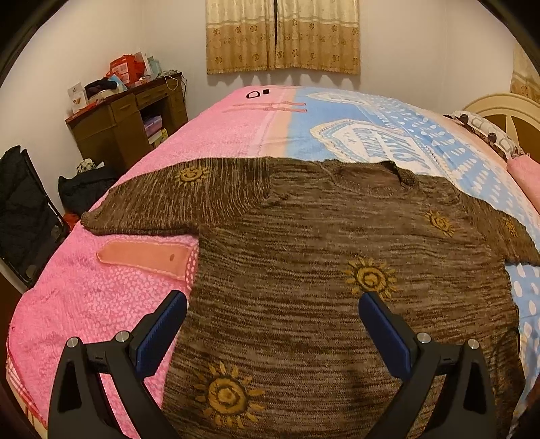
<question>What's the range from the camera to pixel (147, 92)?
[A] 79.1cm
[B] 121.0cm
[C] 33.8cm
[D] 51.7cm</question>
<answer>B</answer>
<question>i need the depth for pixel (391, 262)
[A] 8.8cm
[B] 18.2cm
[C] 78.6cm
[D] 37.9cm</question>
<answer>B</answer>
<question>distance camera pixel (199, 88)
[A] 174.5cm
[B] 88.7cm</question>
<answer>A</answer>
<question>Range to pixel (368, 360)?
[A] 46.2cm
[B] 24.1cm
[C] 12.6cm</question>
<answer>C</answer>
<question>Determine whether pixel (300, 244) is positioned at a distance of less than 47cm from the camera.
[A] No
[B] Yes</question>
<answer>B</answer>
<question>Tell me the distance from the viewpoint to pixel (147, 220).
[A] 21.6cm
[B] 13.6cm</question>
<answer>A</answer>
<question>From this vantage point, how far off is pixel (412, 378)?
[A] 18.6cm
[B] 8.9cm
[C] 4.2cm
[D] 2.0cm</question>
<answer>C</answer>
